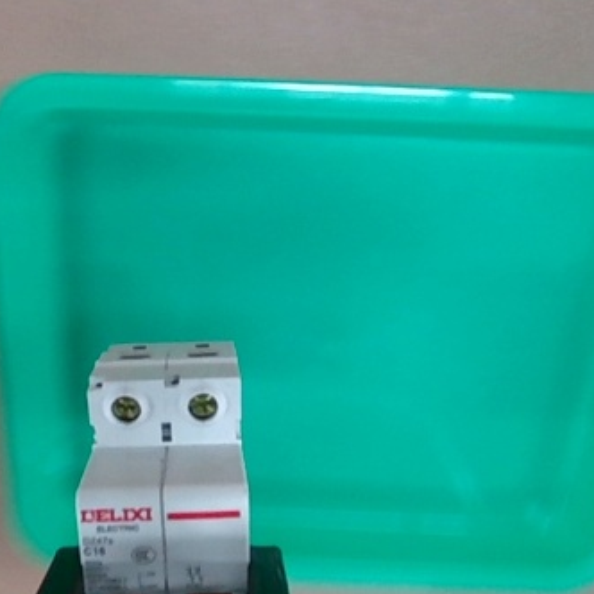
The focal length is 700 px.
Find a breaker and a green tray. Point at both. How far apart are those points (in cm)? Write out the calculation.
Breaker: at (163, 492), depth ≈ 14.8 cm
Green tray: at (457, 281), depth ≈ 34.4 cm
Offset across the image ≈ 14.4 cm
Depth offset = 34.4 - 14.8 = 19.6 cm
Distance = sqrt(offset across the image^2 + depth offset^2) = sqrt(14.4^2 + 19.6^2) = 24.3 cm
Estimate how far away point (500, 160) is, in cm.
32.1
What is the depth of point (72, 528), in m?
0.389
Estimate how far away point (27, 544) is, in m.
0.384
